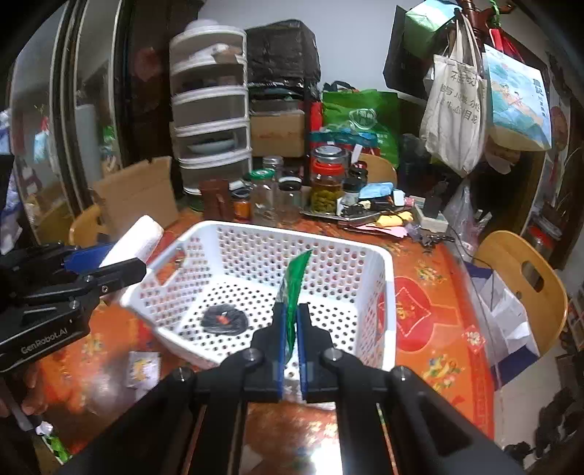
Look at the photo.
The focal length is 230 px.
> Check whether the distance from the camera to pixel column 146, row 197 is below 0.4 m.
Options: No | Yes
No
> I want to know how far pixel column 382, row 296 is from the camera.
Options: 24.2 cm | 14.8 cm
24.2 cm
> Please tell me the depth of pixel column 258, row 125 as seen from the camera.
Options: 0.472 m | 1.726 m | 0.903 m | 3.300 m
0.903 m
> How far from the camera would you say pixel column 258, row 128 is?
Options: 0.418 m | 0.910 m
0.910 m
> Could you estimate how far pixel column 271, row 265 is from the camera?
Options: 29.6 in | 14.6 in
14.6 in
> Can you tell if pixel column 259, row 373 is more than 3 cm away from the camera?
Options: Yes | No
Yes
